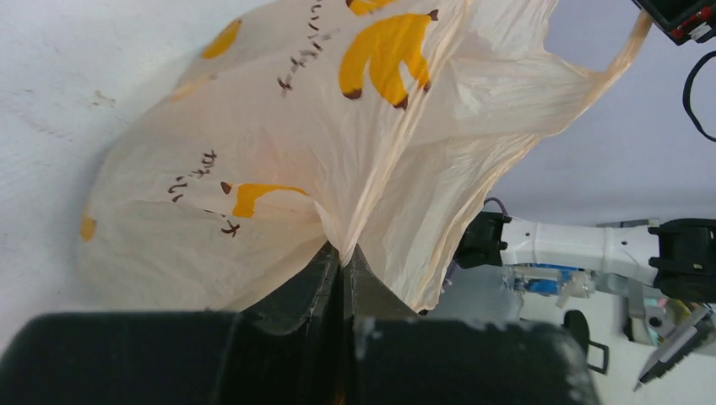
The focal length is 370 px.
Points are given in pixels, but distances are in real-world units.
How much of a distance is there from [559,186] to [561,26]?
33.8cm

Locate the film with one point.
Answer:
(279, 160)

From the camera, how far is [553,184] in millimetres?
815

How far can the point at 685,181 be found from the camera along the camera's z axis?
675 mm

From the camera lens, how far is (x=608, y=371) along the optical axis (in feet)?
6.443

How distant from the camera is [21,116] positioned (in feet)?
0.848

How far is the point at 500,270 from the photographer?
3.270ft

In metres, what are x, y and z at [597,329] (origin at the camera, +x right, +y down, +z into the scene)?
(1.371, 0.695, 2.052)

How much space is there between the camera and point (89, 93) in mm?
289

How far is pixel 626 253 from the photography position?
0.485m

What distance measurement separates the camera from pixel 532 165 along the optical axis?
812 mm

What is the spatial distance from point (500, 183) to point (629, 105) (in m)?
0.300

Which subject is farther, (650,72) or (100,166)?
(650,72)

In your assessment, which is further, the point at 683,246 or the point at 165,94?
the point at 683,246

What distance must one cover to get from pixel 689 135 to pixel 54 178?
0.891 metres

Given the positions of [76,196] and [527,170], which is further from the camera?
[527,170]

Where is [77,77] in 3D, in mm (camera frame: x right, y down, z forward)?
(-219, -102, 284)

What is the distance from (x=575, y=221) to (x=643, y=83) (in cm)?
33.1
